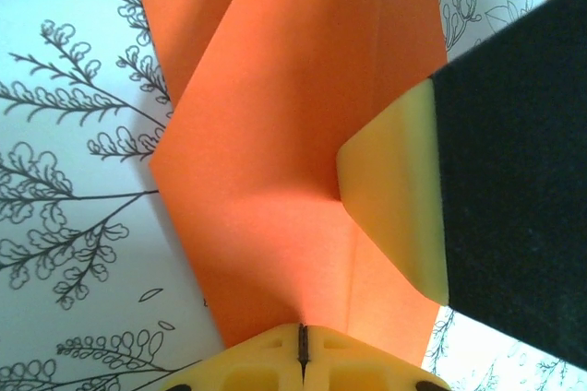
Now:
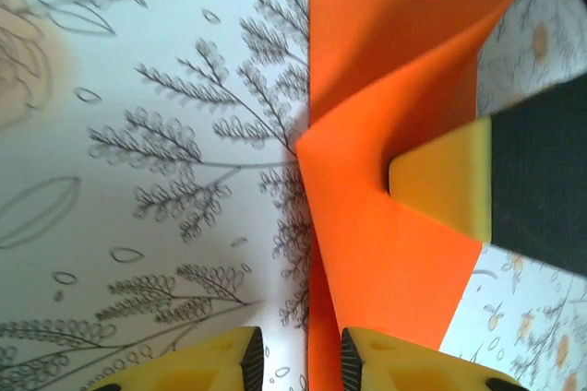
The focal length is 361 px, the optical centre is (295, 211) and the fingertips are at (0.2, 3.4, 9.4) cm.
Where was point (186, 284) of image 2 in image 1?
[76, 364]
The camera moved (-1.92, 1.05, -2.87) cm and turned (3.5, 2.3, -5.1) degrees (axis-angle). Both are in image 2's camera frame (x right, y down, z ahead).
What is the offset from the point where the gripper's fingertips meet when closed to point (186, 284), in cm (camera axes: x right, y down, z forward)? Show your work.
Match in image 1: (76, 364)
Lens distortion: small
Corrected for the turn = (76, 364) rotated by (-3.5, -2.3, 5.1) degrees = (35, 373)
Disparity in x = 35 − 186 = -151 px
Pixels from centre = 35 − 295 = -260 px
Depth = (focal length × move right − pixels from centre × move ahead) / disparity = (361 × (-1.92) − (-260) × (-2.87)) / (-151) = (-693.12 − 746.2) / (-151) = -1439.32 / (-151) = 9.5 cm
Right of the camera = (x − centre x) × depth / focal length = (186 − 295) × 9.5 / 361 = -2.9 cm
Down from the camera = (y − centre y) × depth / focal length = (284 − 211) × 9.5 / 361 = 1.9 cm
Offset = (right, down, depth) − fingertips = (-2.9, 1.9, 9.5) − (0.2, 3.4, 9.4) = (-3.1, -1.5, 0.1) cm
Between the fingers? maybe
